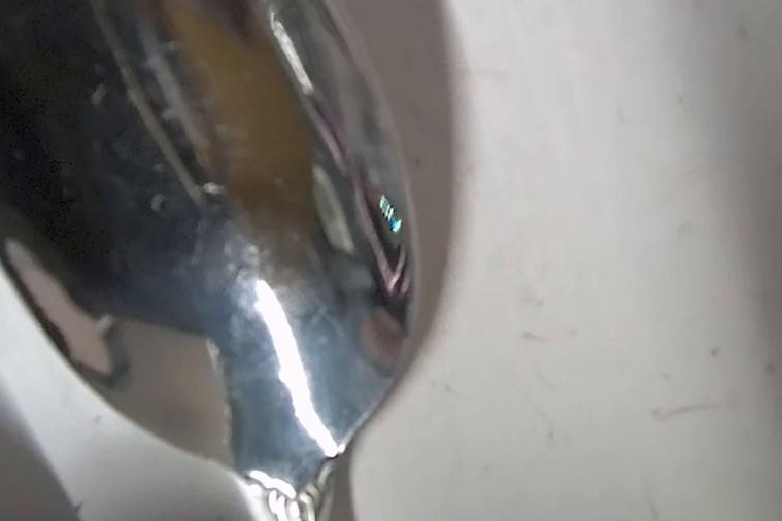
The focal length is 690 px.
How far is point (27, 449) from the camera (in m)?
0.09
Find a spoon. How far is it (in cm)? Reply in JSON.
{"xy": [140, 64], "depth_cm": 6.6}
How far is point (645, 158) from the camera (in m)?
0.08
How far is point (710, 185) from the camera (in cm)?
7.9
